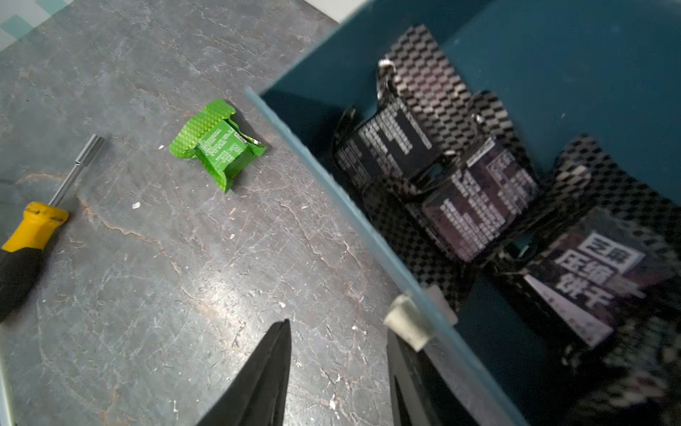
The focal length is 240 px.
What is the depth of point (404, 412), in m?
0.08
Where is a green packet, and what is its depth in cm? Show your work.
Location: (211, 138)
Opposite edges: (190, 118), (242, 169)
Span in the image = √((242 - 190)² + (169 - 118)²) = 73 px
Physical span ≈ 7.3 cm
Distance from the camera = focal length × physical span / span in the image = 240 × 7.3 / 73 = 24.0 cm
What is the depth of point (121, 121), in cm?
26.5
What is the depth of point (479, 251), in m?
0.10
